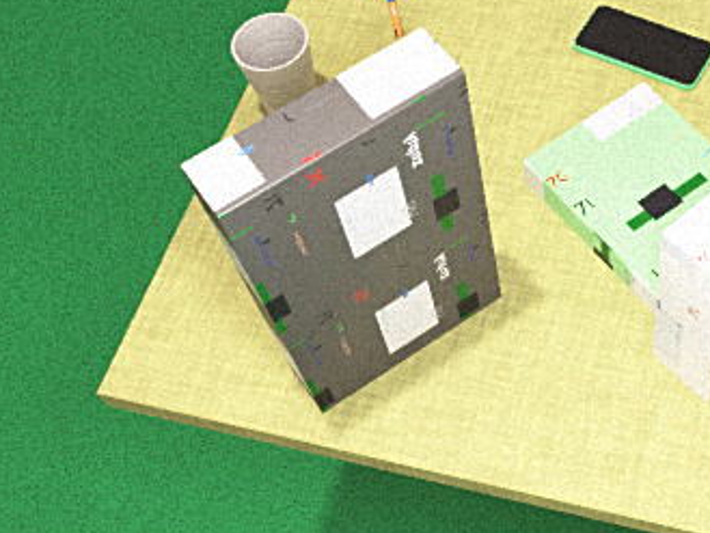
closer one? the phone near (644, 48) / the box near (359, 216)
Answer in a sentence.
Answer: Of the box near (359, 216) and the phone near (644, 48), the one nearer the lens is the box.
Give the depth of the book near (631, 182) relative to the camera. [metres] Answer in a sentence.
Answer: Relative to the camera, the book near (631, 182) sits at a depth of 1.028 meters.
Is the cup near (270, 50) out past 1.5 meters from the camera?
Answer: no
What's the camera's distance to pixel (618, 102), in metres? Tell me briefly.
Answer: Pixel (618, 102) sits 1.081 meters from the camera.
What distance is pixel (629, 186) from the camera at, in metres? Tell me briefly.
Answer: The distance from the camera to pixel (629, 186) is 1.026 meters.
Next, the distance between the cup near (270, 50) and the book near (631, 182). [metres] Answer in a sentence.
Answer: distance from the cup near (270, 50) to the book near (631, 182) is roughly 0.393 meters
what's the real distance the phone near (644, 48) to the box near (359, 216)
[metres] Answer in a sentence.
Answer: Between the phone near (644, 48) and the box near (359, 216), the distance is 0.474 meters.
